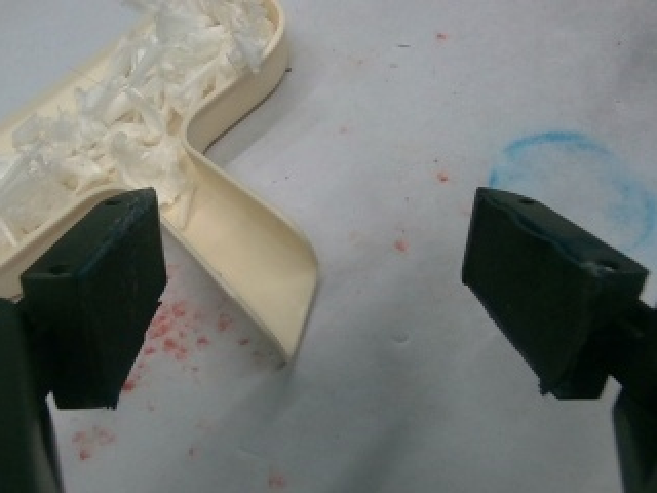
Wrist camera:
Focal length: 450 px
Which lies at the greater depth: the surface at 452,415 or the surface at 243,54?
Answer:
surface at 243,54
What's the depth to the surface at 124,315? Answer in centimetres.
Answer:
8.3
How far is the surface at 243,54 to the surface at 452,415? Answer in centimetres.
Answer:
13.3
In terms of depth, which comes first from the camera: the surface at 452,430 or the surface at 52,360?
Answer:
surface at 52,360
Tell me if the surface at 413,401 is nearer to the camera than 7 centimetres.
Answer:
no
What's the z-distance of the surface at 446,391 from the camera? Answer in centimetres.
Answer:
11.9
